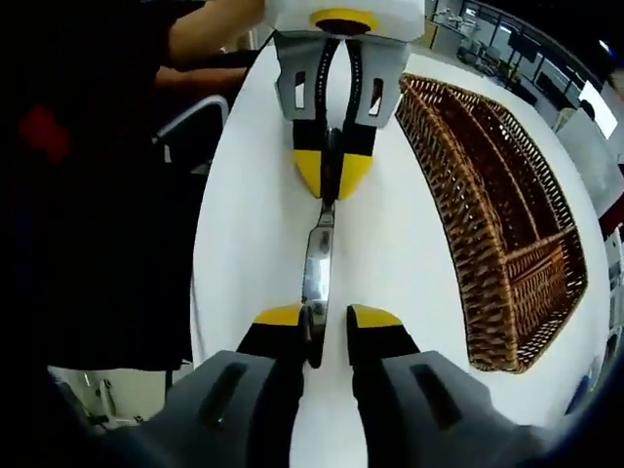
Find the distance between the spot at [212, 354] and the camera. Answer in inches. That's 4.4 inches.
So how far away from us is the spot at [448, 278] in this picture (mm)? That's 145 millimetres.
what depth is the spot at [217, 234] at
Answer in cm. It's 15.7 centimetres away.
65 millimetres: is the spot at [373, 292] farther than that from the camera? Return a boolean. True
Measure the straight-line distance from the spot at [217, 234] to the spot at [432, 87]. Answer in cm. 32.9 centimetres or so.
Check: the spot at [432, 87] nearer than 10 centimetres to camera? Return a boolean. False
